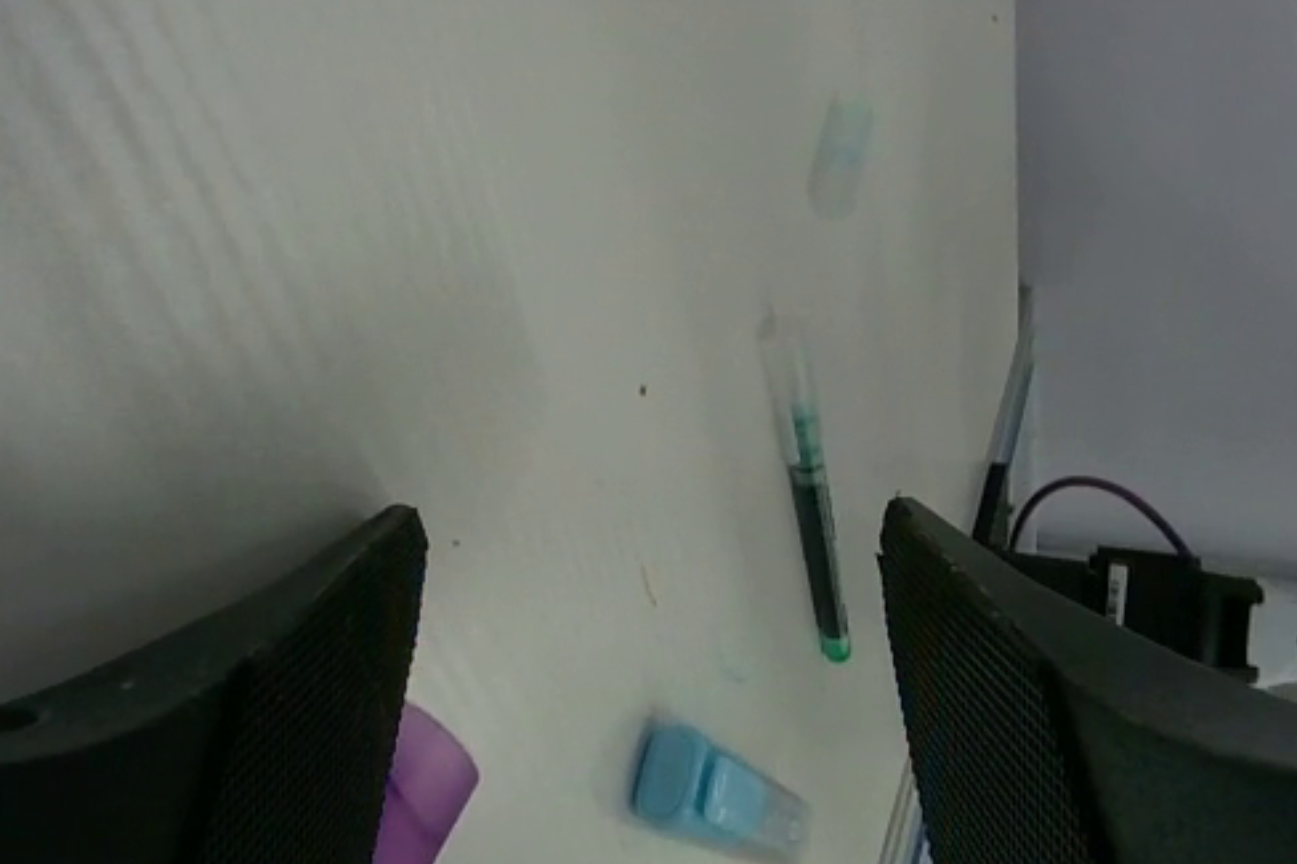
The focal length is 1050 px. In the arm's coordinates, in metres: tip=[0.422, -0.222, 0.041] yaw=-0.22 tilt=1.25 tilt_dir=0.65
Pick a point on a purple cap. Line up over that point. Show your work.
Purple cap: at (431, 782)
Going straight down, the gripper lands at: (457, 508)
Error right in the image ≈ -0.010 m
Error up in the image ≈ -0.040 m
Image right, in the arm's axes = (cos(yaw), sin(yaw)) = (cos(-0.22), sin(-0.22)) = (0.976, -0.218)
Image up, in the arm's axes = (-sin(yaw), cos(yaw)) = (0.218, 0.976)
Move = error right * image right + error up * image up = -0.010 * (0.976, -0.218) + (-0.040) * (0.218, 0.976) = (-0.018, -0.037) m
Target = tip + move = (0.422, -0.222) + (-0.018, -0.037) = (0.404, -0.259) m
Length of the move = sqrt((-0.018)^2 + (-0.037)^2) = 0.041 m
Lined up before moving (within 0.02 m)? 0.041 >= 0.02, so no
